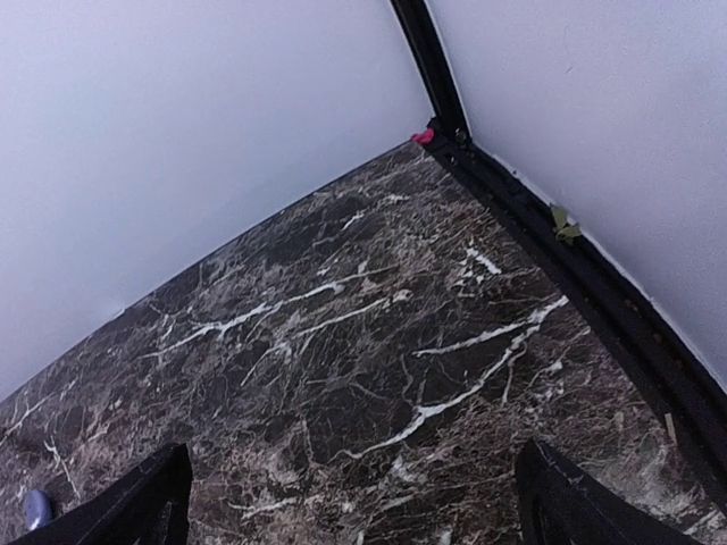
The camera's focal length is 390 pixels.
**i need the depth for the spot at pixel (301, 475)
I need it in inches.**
9.7 inches.

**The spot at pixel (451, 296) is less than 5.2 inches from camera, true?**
No.

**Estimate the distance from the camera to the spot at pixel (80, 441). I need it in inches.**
14.6 inches.

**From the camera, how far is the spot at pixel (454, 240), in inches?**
12.9 inches.

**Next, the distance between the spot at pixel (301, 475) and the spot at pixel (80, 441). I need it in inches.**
13.1 inches.

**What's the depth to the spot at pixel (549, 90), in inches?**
10.2 inches.

